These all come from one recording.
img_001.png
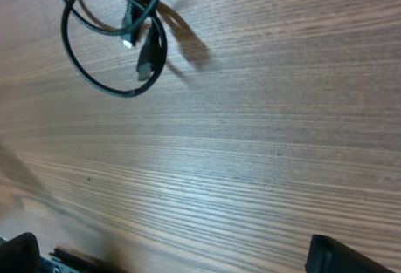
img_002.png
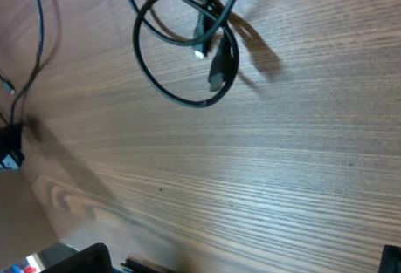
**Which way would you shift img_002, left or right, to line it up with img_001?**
Left

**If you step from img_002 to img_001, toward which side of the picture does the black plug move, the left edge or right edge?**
Left edge

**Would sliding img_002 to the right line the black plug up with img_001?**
No

